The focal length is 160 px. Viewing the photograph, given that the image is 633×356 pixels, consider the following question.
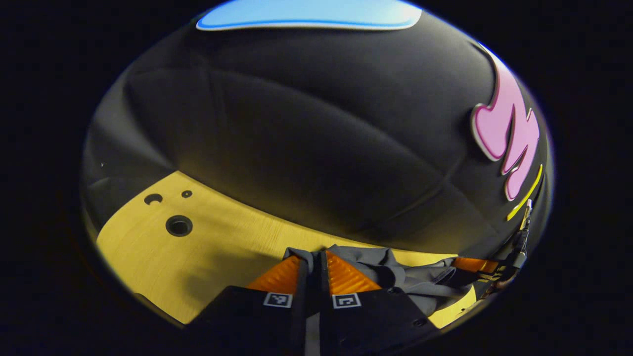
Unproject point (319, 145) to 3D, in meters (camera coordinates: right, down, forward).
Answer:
(0.004, -0.043, 0.163)

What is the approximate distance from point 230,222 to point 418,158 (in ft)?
1.070

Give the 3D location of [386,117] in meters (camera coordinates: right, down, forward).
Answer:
(0.067, -0.068, 0.128)

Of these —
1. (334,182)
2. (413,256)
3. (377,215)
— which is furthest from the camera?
(413,256)

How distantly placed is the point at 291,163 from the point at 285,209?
0.123m

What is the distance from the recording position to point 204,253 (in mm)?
181

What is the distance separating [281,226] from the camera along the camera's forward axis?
0.310 meters

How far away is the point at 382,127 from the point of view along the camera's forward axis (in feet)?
0.445

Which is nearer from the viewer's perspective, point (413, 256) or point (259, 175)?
point (259, 175)

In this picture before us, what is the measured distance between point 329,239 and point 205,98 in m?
0.360

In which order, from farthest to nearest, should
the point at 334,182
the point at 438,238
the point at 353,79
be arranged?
the point at 438,238
the point at 334,182
the point at 353,79

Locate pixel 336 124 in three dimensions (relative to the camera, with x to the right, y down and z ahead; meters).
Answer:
(0.020, -0.062, 0.143)

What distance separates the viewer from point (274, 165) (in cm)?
19.7

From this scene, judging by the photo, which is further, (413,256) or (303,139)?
(413,256)

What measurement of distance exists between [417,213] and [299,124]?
0.767 feet

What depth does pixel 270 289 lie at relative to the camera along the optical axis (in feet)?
0.233

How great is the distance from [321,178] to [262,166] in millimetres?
81

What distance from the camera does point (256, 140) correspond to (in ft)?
0.560

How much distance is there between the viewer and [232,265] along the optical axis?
0.189 metres

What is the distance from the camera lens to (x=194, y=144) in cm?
19.3

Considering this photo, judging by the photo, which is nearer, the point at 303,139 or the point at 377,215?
the point at 303,139

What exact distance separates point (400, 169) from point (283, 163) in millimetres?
143

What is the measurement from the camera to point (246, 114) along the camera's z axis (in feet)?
0.479
